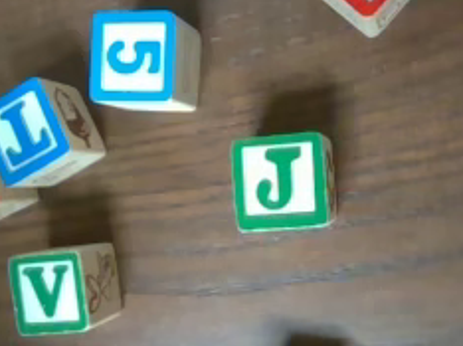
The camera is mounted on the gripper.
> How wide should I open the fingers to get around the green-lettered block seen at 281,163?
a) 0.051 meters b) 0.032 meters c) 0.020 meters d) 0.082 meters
b) 0.032 meters
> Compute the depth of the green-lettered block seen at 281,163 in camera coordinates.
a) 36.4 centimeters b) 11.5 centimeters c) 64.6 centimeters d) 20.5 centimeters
d) 20.5 centimeters
